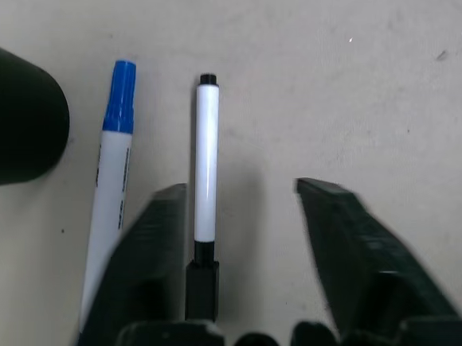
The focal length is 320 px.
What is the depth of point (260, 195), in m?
0.13
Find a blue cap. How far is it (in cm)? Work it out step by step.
Position in the image: (120, 97)
Opposite edges: (117, 131), (127, 60)
Apparent size = √((127 − 117)² + (131 − 60)²) = 72 px
Physical size ≈ 2.9 cm
Distance from the camera = focal length × physical size ÷ apparent size = 320 × 2.9 ÷ 72 = 12.9 cm
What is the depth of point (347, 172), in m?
0.13
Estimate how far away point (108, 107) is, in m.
0.13
